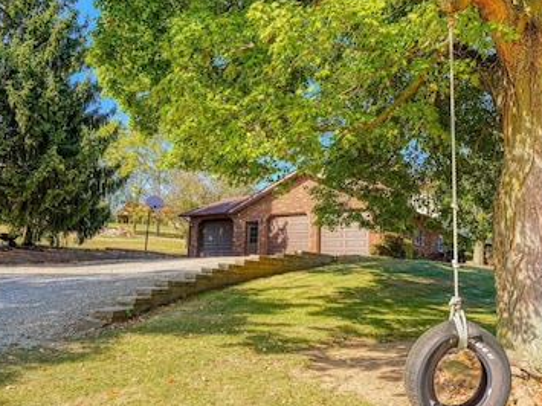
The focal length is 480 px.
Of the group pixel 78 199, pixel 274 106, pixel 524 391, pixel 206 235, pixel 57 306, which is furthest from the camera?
pixel 206 235

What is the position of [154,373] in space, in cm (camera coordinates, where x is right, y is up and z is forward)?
(-138, -210, 626)

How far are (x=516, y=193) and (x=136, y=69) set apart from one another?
6927 millimetres

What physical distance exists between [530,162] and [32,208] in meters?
19.3

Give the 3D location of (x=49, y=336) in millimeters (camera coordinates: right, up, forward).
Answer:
(-3332, -2054, 8058)

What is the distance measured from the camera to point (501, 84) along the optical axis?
6262mm

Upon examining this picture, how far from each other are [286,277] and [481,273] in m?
8.46

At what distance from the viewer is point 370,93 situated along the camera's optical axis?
24.6ft

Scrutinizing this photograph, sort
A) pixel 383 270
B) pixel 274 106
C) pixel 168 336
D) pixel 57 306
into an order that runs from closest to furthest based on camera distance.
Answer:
1. pixel 274 106
2. pixel 168 336
3. pixel 57 306
4. pixel 383 270

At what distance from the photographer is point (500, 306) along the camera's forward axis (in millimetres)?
5900

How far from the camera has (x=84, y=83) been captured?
21.0m

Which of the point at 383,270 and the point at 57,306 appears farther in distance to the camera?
the point at 383,270

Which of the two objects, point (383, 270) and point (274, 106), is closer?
point (274, 106)

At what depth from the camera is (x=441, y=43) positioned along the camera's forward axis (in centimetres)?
555

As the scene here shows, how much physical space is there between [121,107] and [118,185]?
13236mm

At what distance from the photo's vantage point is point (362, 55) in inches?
233

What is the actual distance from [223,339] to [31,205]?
15222mm

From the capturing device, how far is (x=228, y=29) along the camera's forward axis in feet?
21.4

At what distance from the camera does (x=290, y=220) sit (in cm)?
2560

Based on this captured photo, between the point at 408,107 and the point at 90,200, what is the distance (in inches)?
706

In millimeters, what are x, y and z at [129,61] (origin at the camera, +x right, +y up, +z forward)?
(-2491, 2557, 9157)

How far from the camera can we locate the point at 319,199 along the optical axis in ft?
42.9

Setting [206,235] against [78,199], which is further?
[206,235]
